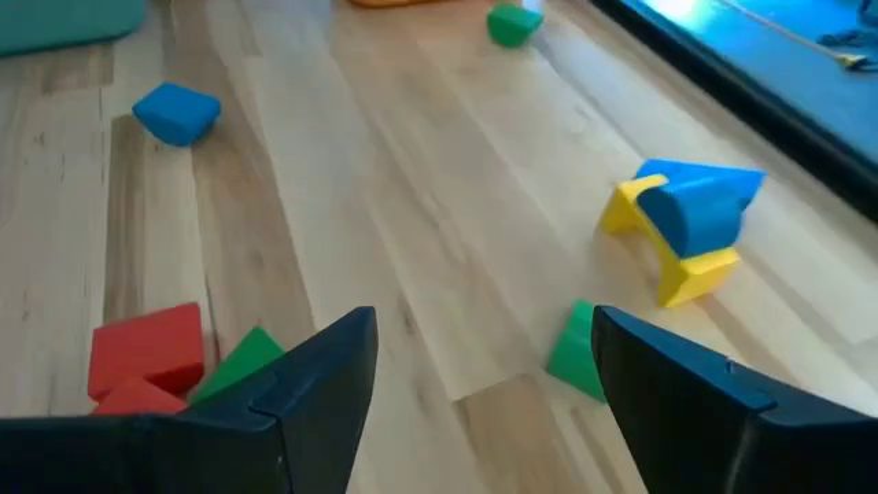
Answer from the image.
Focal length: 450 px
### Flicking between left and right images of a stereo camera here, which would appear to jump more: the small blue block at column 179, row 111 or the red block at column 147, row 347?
The red block.

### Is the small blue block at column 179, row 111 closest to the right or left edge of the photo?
Left.

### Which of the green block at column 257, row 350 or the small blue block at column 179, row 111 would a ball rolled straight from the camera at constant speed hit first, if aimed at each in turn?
The green block.

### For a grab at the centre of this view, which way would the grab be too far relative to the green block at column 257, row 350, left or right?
Right.

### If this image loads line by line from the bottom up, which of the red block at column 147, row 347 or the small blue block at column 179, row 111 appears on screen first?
The red block.

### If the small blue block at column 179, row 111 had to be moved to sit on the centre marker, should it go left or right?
Right.

